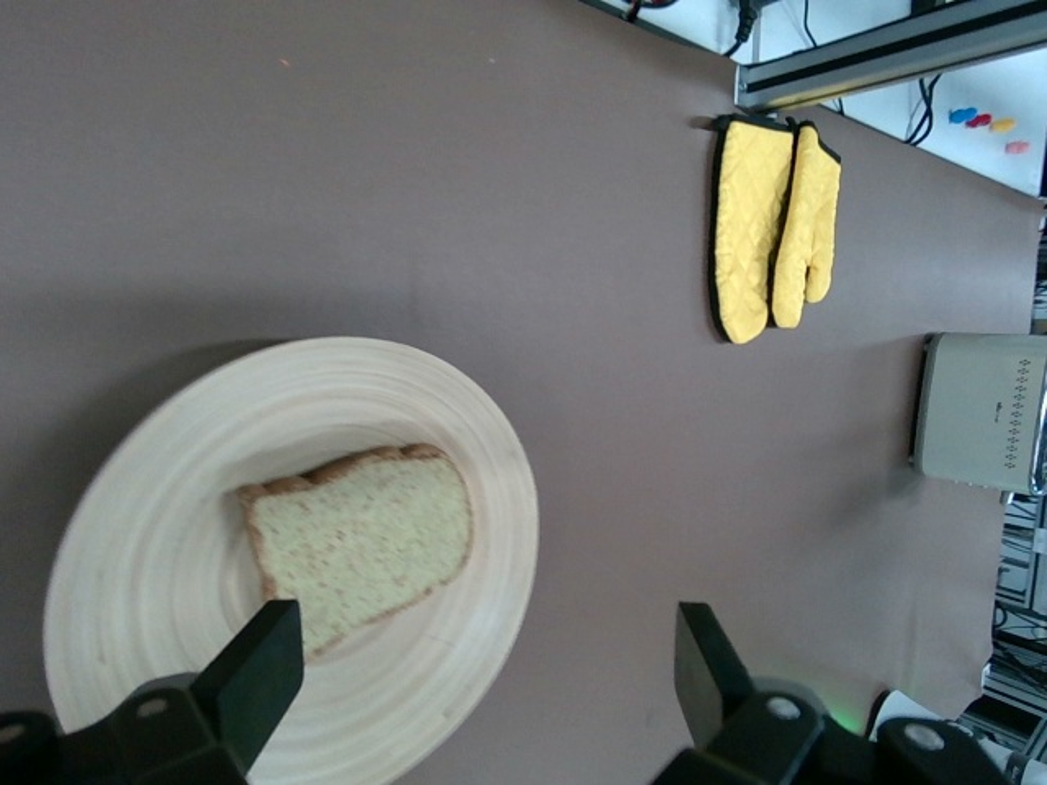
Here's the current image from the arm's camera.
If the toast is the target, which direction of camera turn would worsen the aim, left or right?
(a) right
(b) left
(a) right

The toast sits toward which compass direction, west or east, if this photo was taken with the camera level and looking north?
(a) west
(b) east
(a) west

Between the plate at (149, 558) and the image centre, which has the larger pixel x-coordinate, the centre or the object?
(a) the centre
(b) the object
(a) the centre

